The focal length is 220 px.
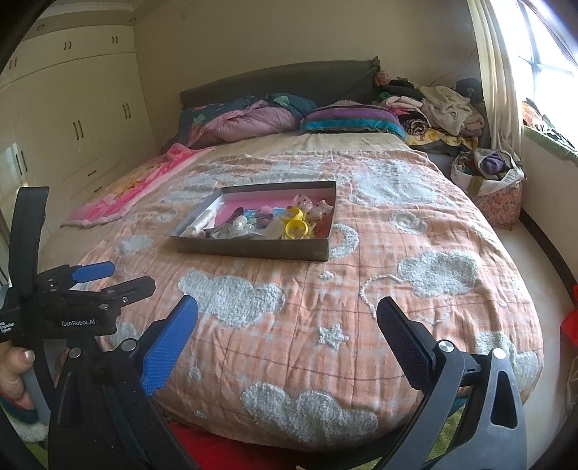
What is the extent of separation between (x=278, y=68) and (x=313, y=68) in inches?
14.27

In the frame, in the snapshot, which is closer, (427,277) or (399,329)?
(399,329)

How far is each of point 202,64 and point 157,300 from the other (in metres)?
2.727

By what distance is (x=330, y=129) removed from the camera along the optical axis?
1.187m

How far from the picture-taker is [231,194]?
0.563 meters

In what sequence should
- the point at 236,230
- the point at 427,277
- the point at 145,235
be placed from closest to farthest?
1. the point at 427,277
2. the point at 236,230
3. the point at 145,235

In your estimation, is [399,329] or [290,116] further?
[290,116]

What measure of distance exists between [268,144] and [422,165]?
0.803 m

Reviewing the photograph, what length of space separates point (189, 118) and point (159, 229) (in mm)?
1265

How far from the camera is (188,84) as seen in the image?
2.008m

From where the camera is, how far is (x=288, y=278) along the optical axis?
318mm

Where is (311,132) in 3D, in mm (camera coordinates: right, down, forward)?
(150, -631, 1243)

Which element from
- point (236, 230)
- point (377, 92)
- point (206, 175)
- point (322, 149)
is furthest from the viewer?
point (377, 92)

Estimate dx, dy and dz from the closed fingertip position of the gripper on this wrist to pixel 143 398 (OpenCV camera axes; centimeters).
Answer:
(-4.6, 1.5, -8.5)

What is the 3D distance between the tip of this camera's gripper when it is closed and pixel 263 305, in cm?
17.1

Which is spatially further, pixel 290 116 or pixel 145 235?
pixel 290 116

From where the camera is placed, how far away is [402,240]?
339 millimetres

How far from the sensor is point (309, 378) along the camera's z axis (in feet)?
0.659

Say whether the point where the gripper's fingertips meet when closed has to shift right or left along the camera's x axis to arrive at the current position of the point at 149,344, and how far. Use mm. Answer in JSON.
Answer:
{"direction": "left", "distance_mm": 57}

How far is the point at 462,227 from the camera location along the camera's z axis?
12.78 inches

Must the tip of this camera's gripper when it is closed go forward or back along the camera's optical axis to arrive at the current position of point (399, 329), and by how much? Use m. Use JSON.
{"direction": "back", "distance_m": 0.044}

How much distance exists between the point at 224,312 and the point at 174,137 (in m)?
1.682

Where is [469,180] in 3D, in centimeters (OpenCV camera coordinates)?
(116.2, -35.6, 102.1)

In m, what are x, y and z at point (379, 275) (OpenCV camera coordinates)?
(0.131, 0.055, 0.293)

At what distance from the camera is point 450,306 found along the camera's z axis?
22.7 cm

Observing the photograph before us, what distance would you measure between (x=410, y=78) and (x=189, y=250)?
7.893 feet

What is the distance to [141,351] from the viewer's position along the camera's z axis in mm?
64
